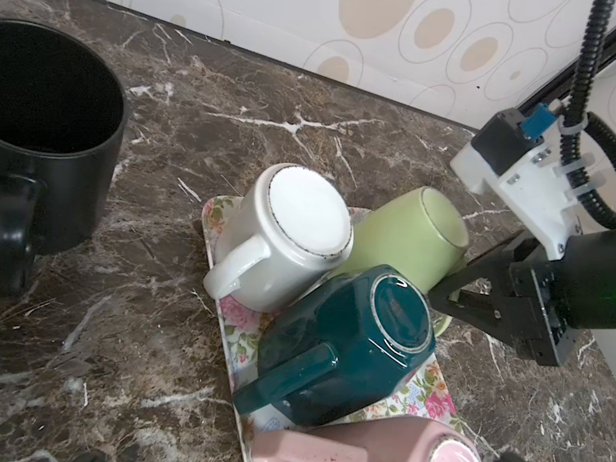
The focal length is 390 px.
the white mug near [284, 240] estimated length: 0.108 meters
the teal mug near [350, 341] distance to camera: 0.217 meters
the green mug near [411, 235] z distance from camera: 0.304 meters
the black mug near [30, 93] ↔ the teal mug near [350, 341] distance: 0.230 meters
